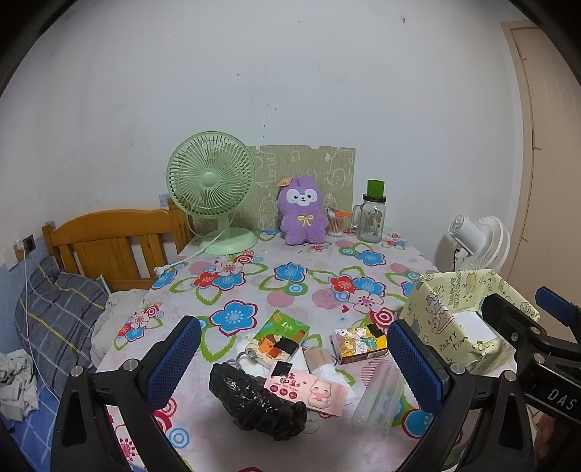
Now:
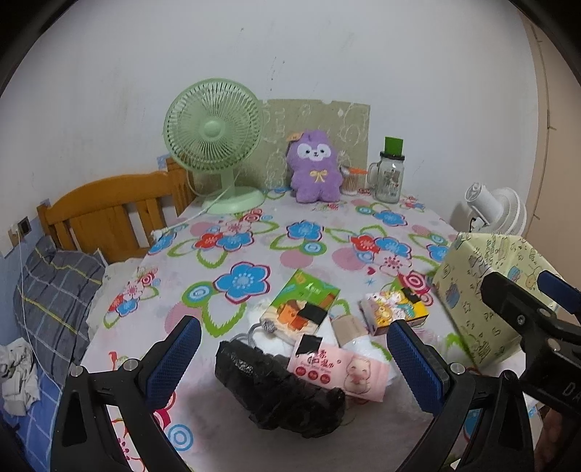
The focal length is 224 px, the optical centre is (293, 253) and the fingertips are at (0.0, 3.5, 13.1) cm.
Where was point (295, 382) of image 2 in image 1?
[267, 394]
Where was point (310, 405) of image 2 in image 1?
[277, 413]
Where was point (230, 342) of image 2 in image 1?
[221, 364]
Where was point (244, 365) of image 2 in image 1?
[230, 381]
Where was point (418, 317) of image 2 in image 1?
[379, 349]
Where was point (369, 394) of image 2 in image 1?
[329, 409]
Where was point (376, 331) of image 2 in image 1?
[341, 360]
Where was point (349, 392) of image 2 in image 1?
[312, 406]
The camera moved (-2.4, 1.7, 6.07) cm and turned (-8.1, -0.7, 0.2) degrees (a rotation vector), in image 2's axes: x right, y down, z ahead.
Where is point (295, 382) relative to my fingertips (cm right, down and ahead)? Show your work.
Same point in image 1: (267, 394)
Lens distortion: too large to triangulate
Depth by eye ~ 14.0 cm
Right of the camera ~ 0.2 cm
Down from the camera ~ 9.1 cm
From the fingertips = (right, down, depth) - fingertips = (0.2, 9.1, 14.0) - (0.0, 3.5, 13.1) = (0.2, 5.6, 0.9) cm
Between the fingers? no
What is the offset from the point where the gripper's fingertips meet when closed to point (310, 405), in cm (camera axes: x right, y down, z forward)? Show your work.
Same point in image 1: (277, 413)
Lens distortion: too large to triangulate
Depth by eye ~ 13.1 cm
Right of the camera ~ 1.2 cm
Down from the camera ~ 10.7 cm
From the fingertips = (right, down, depth) - fingertips = (1.2, 10.7, 13.1) - (0.0, 3.5, 13.1) = (1.2, 7.2, 0.0) cm
Between the fingers? no
